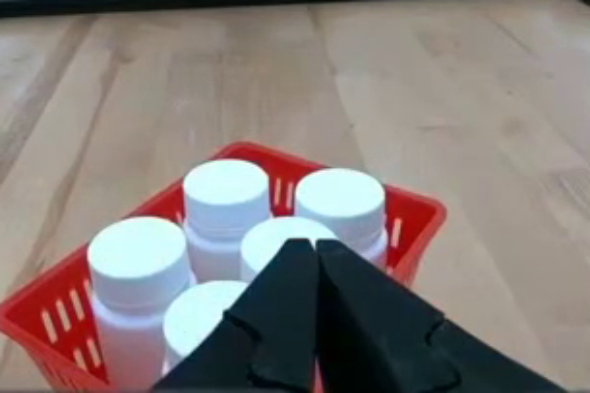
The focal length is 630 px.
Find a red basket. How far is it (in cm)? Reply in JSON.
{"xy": [41, 318], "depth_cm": 23.5}
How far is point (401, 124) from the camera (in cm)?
45.8
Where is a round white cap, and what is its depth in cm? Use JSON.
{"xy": [136, 252], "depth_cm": 22.2}
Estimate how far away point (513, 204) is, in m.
0.37
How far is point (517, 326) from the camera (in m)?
0.28
